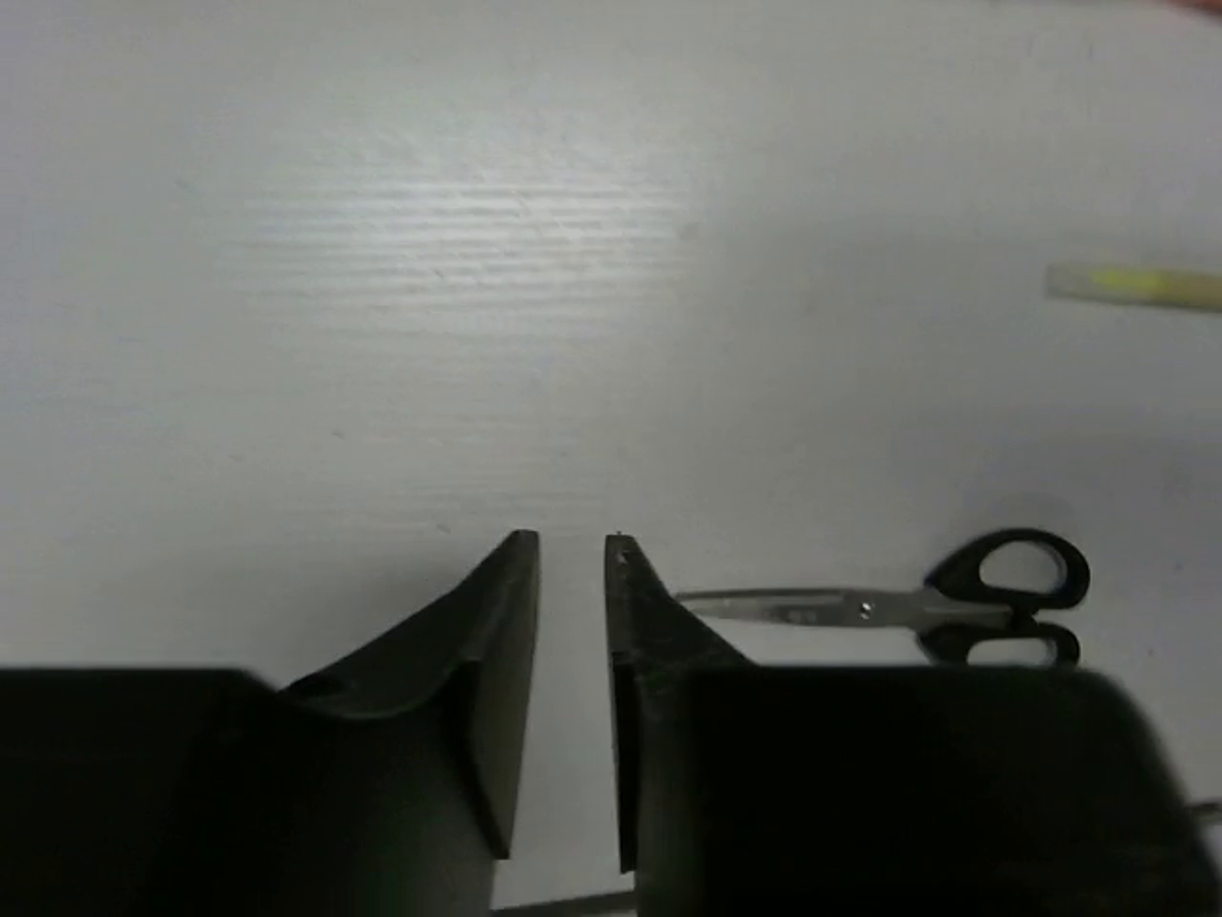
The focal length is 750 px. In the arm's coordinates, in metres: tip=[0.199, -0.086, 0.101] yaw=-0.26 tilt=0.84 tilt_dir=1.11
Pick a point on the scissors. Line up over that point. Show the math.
Scissors: at (961, 612)
Going straight down, the gripper lands at: (518, 497)
Gap right in the picture ≈ 0.160 m
Gap up in the picture ≈ -0.044 m
Picture right, in the arm's axes = (cos(yaw), sin(yaw)) = (cos(-0.26), sin(-0.26)) = (0.966, -0.257)
Picture up, in the arm's axes = (-sin(yaw), cos(yaw)) = (0.257, 0.966)
Move = gap right × picture right + gap up × picture up = 0.160 × (0.966, -0.257) + (-0.044) × (0.257, 0.966) = (0.143, -0.084) m
Goal = tip + move = (0.199, -0.086) + (0.143, -0.084) = (0.342, -0.170) m
Distance to move = √(0.143² + (-0.084)²) = 0.166 m
Already lined up (within 0.02 m)? 0.166 ≥ 0.02, so no
